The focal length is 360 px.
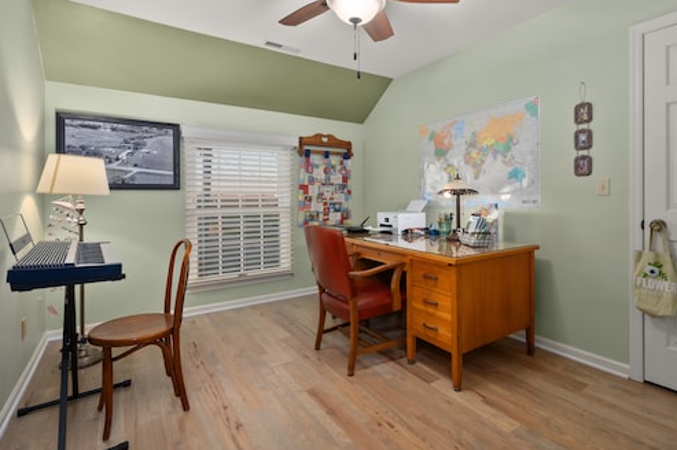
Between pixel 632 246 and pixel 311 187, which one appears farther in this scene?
pixel 311 187

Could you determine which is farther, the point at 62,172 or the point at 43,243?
the point at 62,172

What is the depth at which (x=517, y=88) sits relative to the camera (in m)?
2.60

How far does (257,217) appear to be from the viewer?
3.91 meters

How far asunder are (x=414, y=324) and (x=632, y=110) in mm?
1892

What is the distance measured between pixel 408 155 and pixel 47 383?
333 centimetres

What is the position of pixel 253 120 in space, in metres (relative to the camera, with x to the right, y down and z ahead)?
(-0.89, -1.13, 3.82)

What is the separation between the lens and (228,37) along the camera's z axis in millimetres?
2951

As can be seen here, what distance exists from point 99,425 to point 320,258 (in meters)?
1.41

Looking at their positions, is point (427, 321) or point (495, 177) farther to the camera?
point (495, 177)

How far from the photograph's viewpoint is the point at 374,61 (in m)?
3.38

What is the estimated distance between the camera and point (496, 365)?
7.82 ft

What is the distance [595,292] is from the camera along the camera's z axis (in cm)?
226

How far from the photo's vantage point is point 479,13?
2.41 meters

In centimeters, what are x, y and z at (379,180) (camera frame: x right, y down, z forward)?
(51, -55, 422)

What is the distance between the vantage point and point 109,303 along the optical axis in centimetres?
330

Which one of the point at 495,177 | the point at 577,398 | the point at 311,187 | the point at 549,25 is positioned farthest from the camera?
the point at 311,187

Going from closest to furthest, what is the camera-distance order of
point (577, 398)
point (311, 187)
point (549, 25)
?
1. point (577, 398)
2. point (549, 25)
3. point (311, 187)

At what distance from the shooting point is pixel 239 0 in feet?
7.76

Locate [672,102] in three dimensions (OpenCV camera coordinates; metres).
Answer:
(1.88, -0.69, 1.83)

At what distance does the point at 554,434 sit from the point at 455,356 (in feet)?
1.88

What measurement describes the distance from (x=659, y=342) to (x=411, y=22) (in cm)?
265

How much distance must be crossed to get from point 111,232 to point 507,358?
3.34 m
